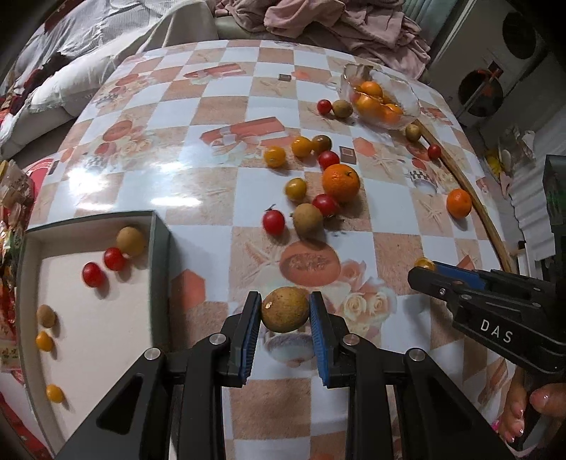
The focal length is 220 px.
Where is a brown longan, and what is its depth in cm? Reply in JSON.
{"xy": [285, 309], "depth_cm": 10.2}
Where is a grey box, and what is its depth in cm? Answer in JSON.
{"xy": [161, 244], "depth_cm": 15.1}
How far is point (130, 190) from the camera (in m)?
0.179
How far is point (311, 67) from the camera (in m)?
0.292
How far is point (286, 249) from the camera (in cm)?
18.3
